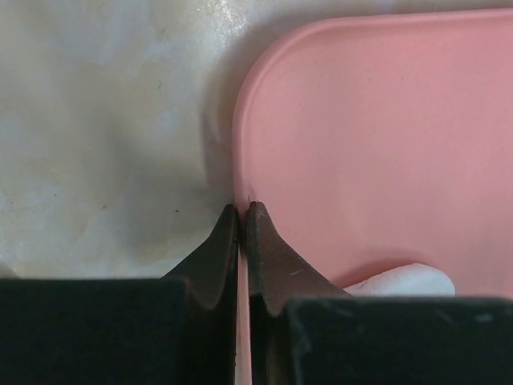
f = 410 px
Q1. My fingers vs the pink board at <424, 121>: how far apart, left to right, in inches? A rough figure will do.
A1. 3in to the right

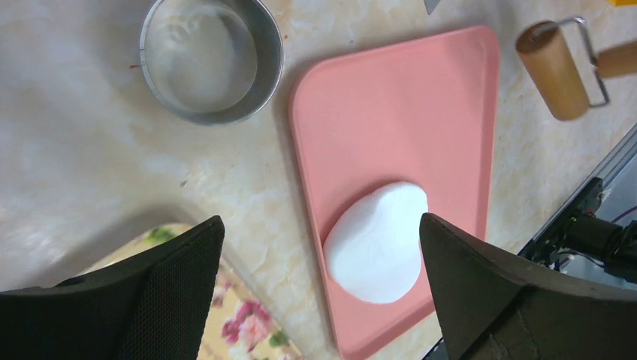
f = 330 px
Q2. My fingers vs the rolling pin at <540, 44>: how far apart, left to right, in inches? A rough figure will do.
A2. 6in to the right

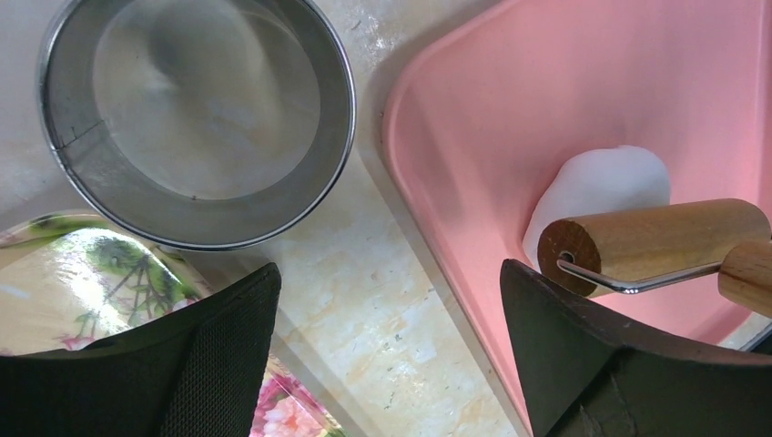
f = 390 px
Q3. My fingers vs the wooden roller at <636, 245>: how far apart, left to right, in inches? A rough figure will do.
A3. 3in to the right

